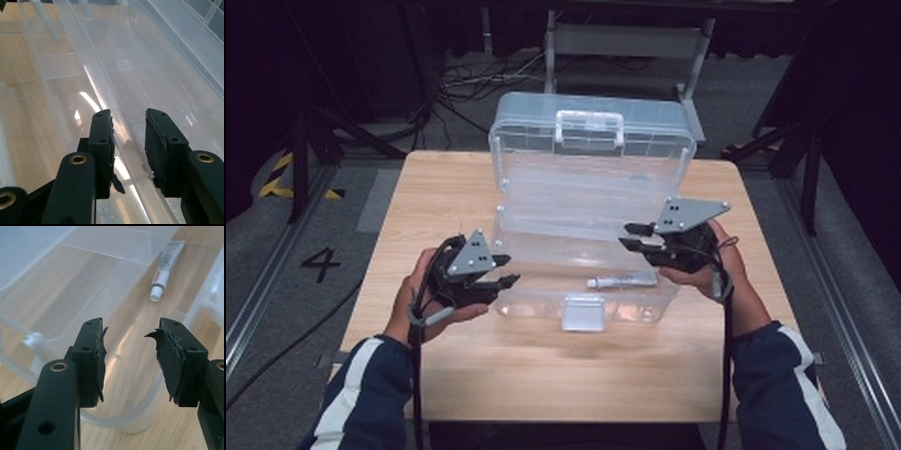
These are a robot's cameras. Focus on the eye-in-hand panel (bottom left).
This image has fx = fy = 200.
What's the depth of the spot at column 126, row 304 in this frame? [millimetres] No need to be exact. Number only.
298
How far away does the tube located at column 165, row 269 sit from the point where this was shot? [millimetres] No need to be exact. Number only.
287
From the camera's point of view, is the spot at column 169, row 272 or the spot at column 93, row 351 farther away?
spot at column 169, row 272
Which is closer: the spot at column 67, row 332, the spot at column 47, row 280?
spot at column 67, row 332
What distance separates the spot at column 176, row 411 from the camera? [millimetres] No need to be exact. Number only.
209
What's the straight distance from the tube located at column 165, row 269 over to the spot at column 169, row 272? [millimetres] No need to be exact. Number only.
7
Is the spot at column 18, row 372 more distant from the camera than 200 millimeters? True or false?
True.
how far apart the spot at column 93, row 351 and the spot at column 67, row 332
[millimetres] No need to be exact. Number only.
217
